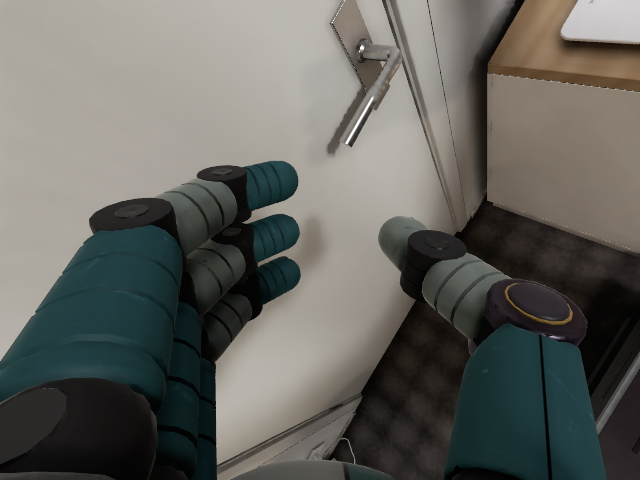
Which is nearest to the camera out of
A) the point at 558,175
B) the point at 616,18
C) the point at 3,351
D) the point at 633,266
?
the point at 3,351

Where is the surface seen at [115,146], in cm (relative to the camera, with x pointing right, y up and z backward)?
(-15.6, 7.1, -22.3)

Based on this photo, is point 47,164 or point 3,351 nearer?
point 47,164

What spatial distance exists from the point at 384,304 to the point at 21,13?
90.3 cm

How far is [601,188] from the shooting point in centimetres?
70.4

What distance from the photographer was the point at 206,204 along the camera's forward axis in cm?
13.2

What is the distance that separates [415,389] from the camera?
3.752 ft

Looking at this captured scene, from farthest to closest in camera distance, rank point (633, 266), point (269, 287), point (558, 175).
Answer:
point (633, 266) > point (558, 175) > point (269, 287)

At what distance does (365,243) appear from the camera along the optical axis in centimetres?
62.2

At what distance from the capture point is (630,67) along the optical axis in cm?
44.0

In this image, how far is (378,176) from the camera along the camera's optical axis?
1.759ft

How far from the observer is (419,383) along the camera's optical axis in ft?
3.748

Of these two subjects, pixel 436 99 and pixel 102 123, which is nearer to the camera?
pixel 102 123

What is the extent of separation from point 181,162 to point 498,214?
122.3 centimetres

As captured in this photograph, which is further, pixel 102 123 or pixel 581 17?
pixel 581 17

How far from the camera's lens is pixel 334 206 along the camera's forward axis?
1.558 ft

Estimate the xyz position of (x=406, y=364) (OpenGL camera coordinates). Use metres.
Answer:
(0.350, -0.503, -1.182)

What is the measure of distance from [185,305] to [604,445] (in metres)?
1.013

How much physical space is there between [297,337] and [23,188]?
47.6cm

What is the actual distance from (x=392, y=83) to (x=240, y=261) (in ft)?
1.325

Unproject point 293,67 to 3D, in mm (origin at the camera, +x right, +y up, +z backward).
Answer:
(-28, 180, -306)

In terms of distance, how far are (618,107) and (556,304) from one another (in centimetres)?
60.5

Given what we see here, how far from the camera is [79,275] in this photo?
3.06 inches
